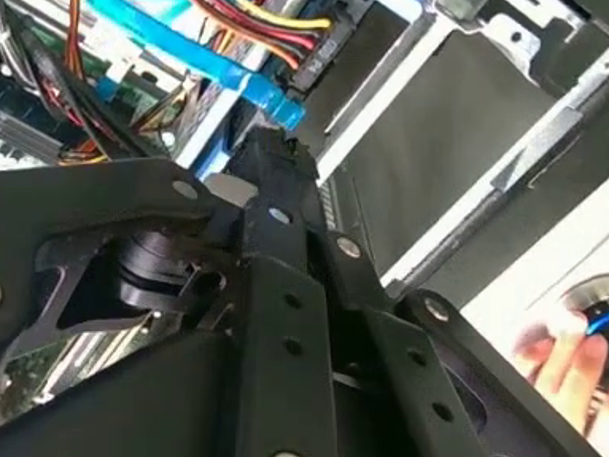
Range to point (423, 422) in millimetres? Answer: 82 mm
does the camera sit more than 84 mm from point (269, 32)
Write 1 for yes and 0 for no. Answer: 1
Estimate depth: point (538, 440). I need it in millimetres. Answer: 101 mm
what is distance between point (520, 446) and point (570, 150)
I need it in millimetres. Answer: 110 mm
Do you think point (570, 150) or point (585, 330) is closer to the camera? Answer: Point (570, 150)
